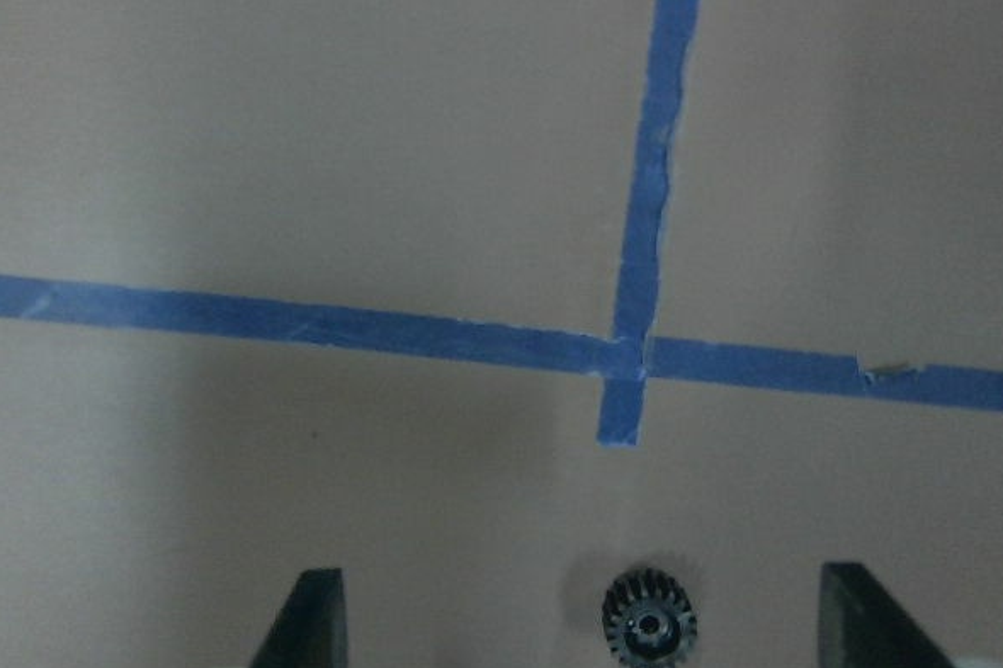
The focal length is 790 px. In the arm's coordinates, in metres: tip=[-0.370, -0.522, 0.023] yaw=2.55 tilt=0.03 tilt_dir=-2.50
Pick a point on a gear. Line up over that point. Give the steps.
Gear: pixel (650, 622)
Where the gripper would land: (566, 522)
Error right in the image ≈ 0.020 m
Error up in the image ≈ -0.024 m
Image right, in the arm's axes = (cos(yaw), sin(yaw)) = (cos(2.55), sin(2.55)) = (-0.830, 0.558)
Image up, in the arm's axes = (-sin(yaw), cos(yaw)) = (-0.558, -0.830)
Move = error right * image right + error up * image up = 0.020 * (-0.830, 0.558) + (-0.024) * (-0.558, -0.830) = (-0.003, 0.031) m
Goal = tip + move = (-0.370, -0.522) + (-0.003, 0.031) = (-0.373, -0.491) m
Length of the move = sqrt((-0.003)^2 + 0.031^2) = 0.031 m
Lined up to begin with (within 0.02 m)? 0.031 >= 0.02, so no
